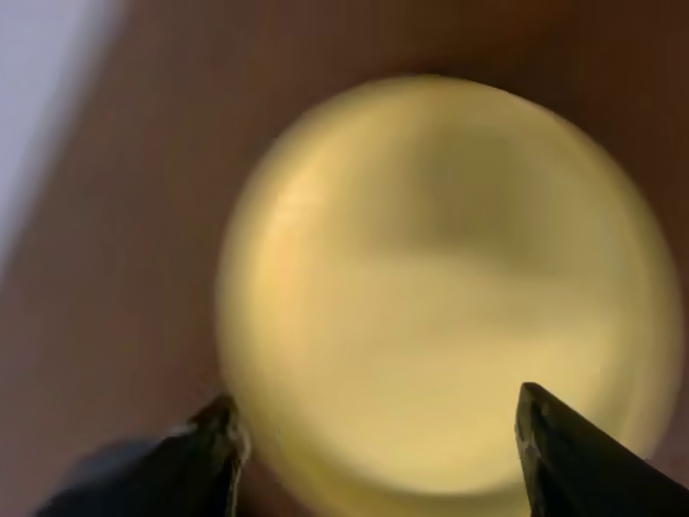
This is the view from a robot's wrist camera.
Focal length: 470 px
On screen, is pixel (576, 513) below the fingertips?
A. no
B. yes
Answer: B
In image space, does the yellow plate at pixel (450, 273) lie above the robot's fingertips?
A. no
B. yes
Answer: B
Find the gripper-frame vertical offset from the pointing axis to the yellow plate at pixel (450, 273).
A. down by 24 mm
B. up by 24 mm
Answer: A
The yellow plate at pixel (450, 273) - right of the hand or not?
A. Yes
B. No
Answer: A
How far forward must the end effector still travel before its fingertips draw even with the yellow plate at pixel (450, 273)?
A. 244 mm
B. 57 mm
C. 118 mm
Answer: C
